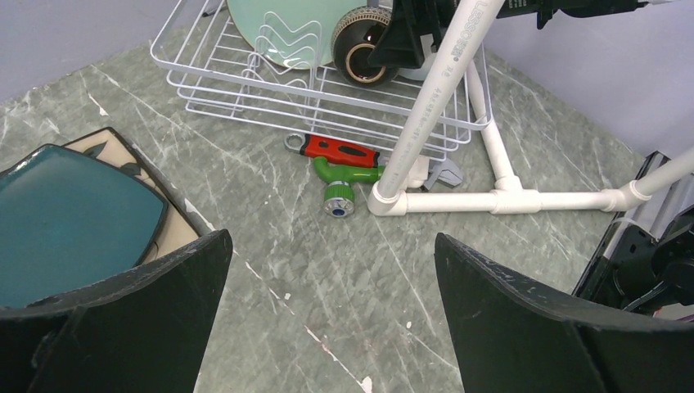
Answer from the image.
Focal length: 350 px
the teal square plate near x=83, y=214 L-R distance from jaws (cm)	left 28.1
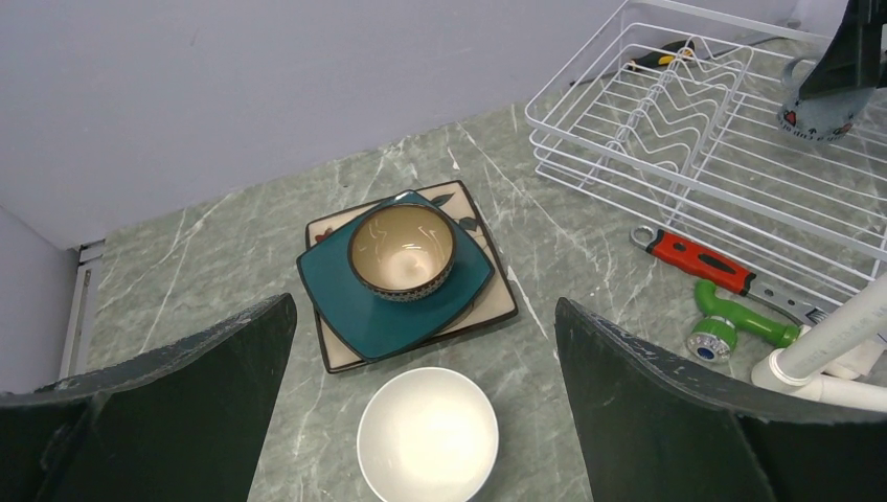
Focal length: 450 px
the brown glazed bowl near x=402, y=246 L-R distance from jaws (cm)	left 4.1
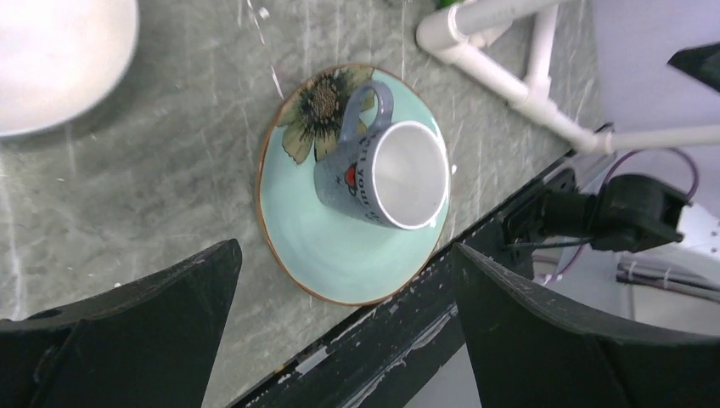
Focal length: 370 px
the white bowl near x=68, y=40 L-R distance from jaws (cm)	left 13.9
